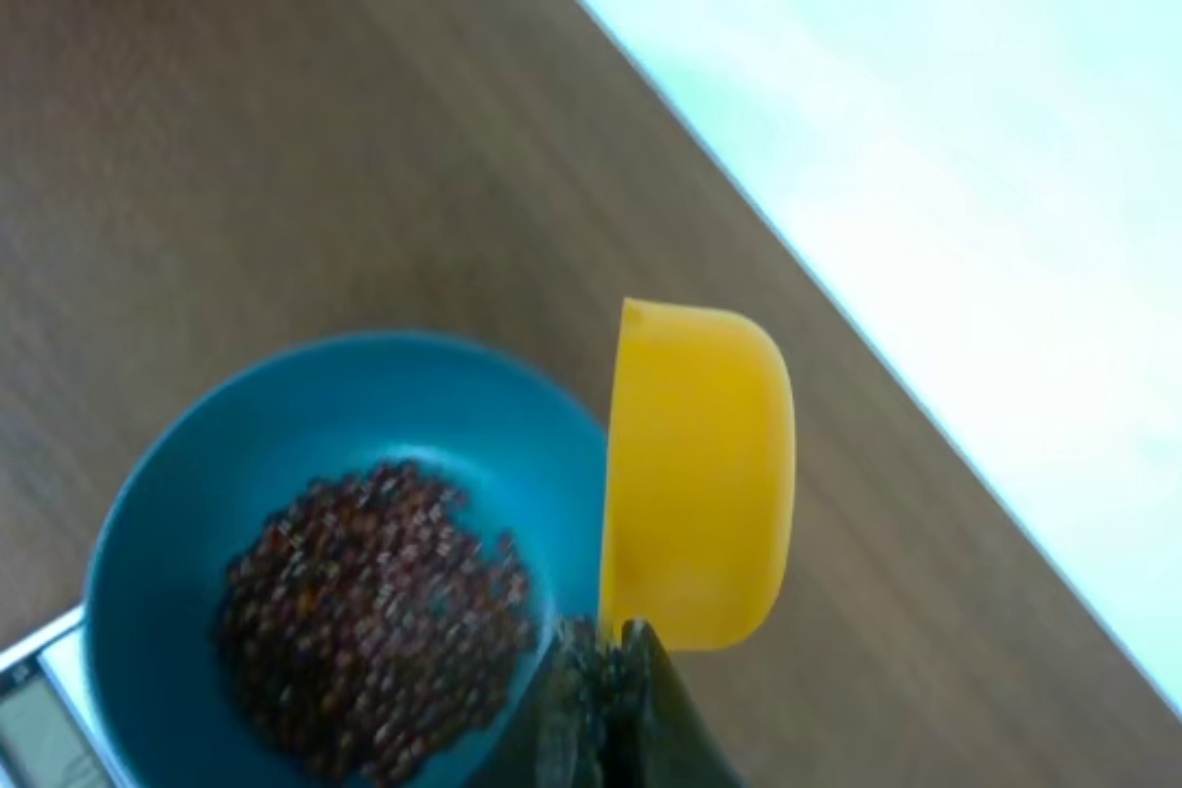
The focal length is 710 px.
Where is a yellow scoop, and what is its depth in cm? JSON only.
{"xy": [701, 441], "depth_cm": 10.7}
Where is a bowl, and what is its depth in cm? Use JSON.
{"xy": [366, 397], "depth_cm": 26.7}
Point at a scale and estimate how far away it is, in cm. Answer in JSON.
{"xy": [12, 729], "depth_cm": 24.0}
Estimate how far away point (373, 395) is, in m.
0.267
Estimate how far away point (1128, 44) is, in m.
0.299
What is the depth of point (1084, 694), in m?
0.417
